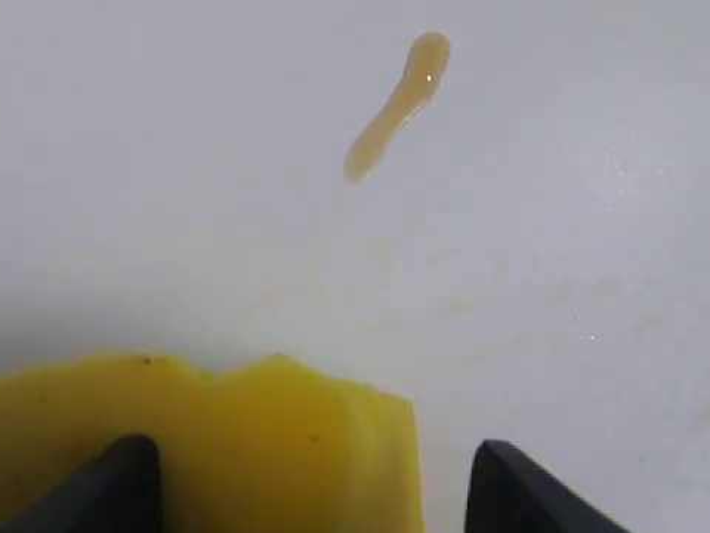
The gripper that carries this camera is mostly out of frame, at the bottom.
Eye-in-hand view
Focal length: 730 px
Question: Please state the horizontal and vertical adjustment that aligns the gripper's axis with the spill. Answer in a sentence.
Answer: Move the gripper 2.3 cm to the right and 6.0 cm up.

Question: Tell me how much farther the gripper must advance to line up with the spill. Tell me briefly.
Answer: 9.6 cm forward.

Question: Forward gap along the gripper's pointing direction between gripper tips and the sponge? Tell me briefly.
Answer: 0.6 cm.

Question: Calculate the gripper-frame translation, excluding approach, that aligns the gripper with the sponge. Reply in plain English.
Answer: 0.8 cm to the left and 1.6 cm up to line up with the sponge.

